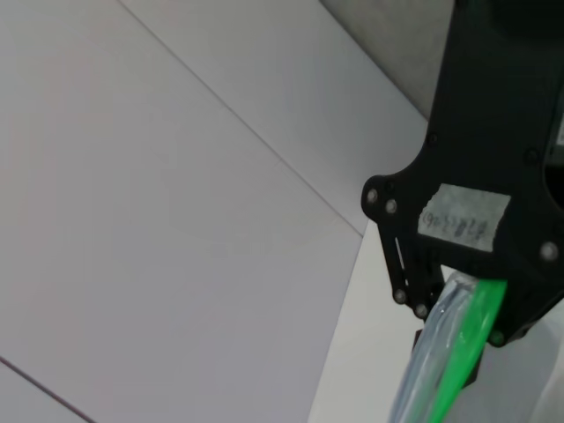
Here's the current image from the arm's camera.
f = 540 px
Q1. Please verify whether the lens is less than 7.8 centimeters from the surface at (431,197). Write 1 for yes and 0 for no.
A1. 0

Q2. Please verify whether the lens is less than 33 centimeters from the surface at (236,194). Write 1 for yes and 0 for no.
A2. 0

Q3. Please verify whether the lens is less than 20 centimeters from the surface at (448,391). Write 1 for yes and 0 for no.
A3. 1

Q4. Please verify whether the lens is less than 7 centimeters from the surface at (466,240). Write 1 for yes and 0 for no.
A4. 0

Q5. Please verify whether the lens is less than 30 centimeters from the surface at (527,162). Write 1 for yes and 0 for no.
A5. 1

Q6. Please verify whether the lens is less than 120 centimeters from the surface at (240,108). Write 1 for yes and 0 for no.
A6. 1

